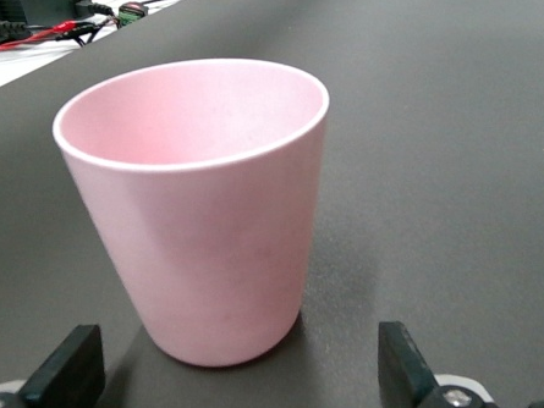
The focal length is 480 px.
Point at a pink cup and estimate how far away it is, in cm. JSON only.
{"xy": [232, 219], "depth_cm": 11.4}
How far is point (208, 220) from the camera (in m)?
0.11
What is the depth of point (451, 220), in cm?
21.4
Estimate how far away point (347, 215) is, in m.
0.22
